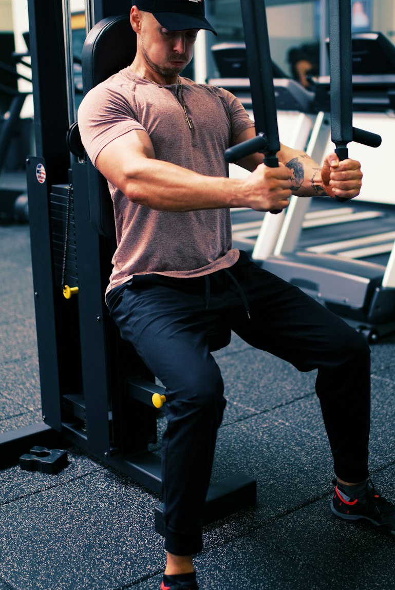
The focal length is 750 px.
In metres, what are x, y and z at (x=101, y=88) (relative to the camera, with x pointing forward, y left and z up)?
(1.80, 0.23, 0.49)

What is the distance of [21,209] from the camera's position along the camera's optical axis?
6111 mm

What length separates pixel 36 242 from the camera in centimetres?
237

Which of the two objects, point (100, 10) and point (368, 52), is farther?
point (368, 52)

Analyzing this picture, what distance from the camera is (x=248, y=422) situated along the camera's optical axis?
8.55 ft

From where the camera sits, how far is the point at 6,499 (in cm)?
213

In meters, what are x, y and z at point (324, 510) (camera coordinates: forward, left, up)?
(2.05, -0.35, -0.59)

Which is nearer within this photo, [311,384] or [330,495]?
[330,495]

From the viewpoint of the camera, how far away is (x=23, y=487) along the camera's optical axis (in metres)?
2.20

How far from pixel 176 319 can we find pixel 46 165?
0.79 metres

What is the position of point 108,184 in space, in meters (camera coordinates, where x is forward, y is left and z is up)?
(1.91, 0.22, 0.28)

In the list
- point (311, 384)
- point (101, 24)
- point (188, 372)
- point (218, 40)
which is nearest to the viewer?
point (188, 372)

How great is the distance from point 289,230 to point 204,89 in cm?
216

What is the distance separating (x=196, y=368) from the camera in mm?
1628

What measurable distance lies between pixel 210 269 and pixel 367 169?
15.6 ft

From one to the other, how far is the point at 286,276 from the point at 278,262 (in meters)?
0.11

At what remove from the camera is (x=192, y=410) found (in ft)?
5.16

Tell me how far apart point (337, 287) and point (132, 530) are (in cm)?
193

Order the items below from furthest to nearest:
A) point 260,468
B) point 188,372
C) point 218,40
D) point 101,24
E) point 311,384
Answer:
point 218,40 → point 311,384 → point 260,468 → point 101,24 → point 188,372

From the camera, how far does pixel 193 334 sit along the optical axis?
1.75m

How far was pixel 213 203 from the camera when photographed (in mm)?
1571

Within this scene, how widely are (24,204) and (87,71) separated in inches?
172

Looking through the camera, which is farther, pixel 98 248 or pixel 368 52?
pixel 368 52
